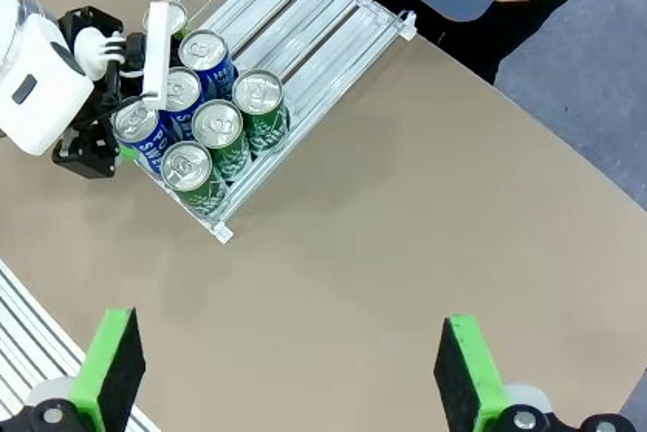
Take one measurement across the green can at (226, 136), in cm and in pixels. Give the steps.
Actual size ≈ 4.0 cm
Endpoints: (208, 149), (242, 127)
Size in pixels = √((242 − 208)² + (149 − 127)²) = 40 px
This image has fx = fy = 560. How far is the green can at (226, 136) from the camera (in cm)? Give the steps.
Distance = focal length × actual size / size in pixels = 560 × 4.0 / 40 = 56.0 cm
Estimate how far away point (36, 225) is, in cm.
68.0
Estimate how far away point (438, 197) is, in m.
0.654
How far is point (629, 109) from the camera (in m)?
1.601
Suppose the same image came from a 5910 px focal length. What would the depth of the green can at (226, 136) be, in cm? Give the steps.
Distance = focal length × actual size / size in pixels = 5910 × 4.0 / 40 = 591.0 cm
